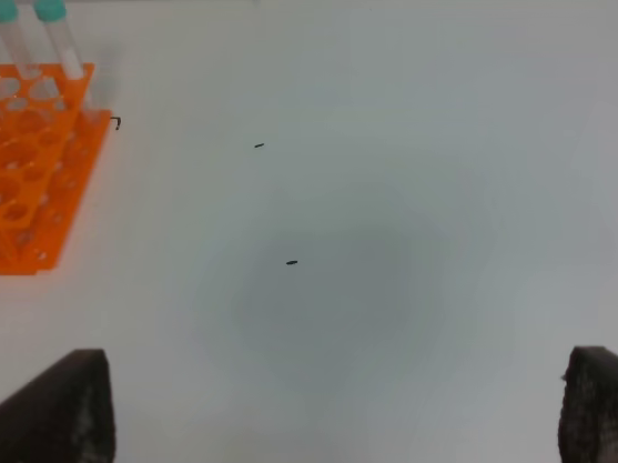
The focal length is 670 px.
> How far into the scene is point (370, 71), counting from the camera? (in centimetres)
Depth: 61.8 cm.
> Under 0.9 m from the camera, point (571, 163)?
Yes.
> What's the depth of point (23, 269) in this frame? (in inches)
I'd estimate 18.7 in.
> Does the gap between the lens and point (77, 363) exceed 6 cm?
Yes.
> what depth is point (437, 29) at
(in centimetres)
It's about 66.0 cm away.
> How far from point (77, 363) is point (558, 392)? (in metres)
Roughly 0.355 m in a straight line.
